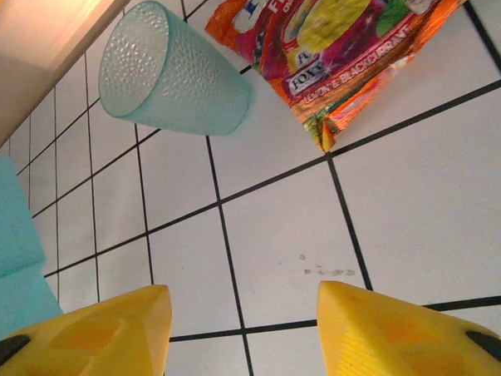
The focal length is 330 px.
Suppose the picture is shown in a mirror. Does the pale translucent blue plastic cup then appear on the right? yes
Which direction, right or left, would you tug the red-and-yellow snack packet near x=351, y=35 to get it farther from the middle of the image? right
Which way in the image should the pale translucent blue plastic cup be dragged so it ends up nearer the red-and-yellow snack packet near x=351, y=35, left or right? right
